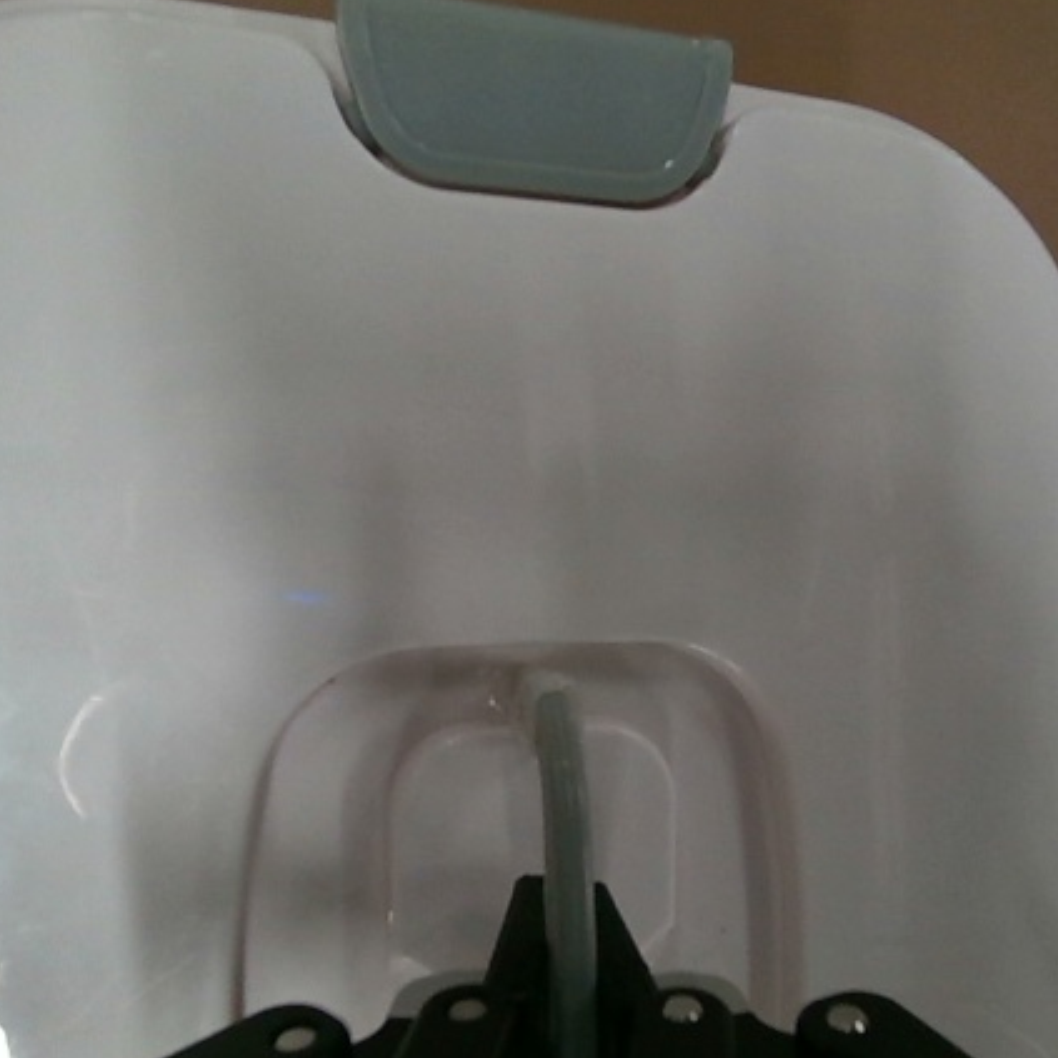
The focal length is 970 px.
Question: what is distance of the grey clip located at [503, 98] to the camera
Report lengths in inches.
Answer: 6.6 inches.

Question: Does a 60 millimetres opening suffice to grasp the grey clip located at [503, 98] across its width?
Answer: Yep.

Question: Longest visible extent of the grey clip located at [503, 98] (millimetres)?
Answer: 64 millimetres.

